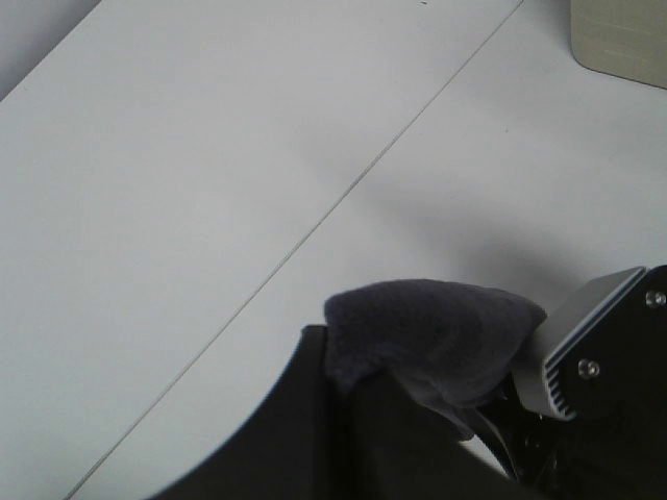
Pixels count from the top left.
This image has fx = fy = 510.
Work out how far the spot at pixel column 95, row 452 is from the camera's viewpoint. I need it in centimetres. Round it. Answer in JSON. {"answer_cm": 52}
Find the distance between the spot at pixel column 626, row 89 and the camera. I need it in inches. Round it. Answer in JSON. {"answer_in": 19}
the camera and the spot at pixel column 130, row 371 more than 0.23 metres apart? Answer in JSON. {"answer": true}
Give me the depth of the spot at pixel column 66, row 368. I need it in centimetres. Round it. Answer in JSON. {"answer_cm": 57}
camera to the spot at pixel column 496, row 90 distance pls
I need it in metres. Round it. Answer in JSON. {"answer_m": 0.52}
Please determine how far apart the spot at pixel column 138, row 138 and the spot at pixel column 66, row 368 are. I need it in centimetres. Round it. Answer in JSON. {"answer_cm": 29}
